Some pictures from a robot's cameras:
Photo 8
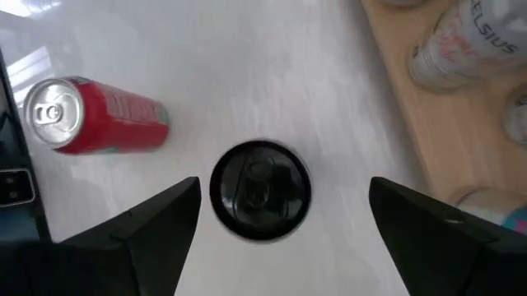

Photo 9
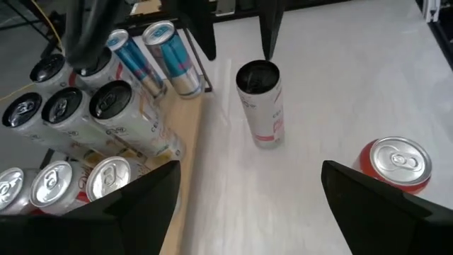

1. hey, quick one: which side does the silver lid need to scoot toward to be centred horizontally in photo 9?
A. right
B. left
B.
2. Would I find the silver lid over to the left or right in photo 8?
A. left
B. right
A.
